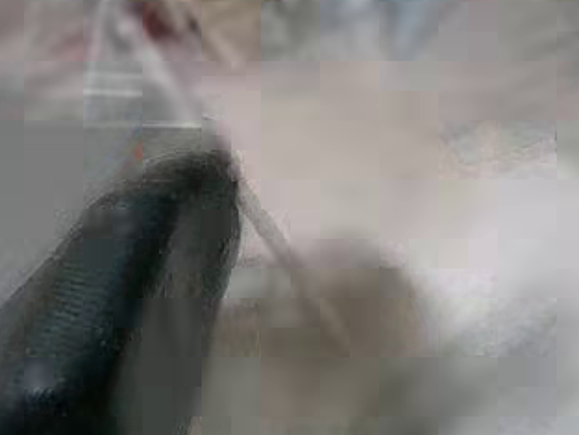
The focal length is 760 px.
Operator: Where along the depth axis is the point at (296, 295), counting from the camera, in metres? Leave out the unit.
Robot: 0.997
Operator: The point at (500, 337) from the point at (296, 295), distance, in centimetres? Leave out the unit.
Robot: 26.5
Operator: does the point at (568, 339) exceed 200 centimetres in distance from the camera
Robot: No
